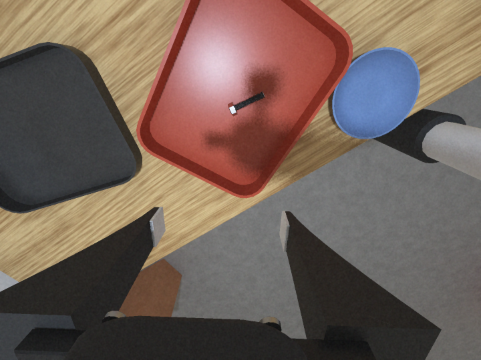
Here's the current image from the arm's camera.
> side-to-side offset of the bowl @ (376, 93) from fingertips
0.231 metres to the right or so.
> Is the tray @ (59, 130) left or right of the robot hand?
Going by the photo, left.
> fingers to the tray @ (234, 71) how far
About 0.304 metres from the tray @ (234, 71).
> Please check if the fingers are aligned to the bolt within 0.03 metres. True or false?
false
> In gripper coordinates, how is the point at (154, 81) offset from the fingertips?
0.118 metres to the left, 0.076 metres up and 0.242 metres forward, relative to the hand.
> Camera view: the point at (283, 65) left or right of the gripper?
I'm going with right.
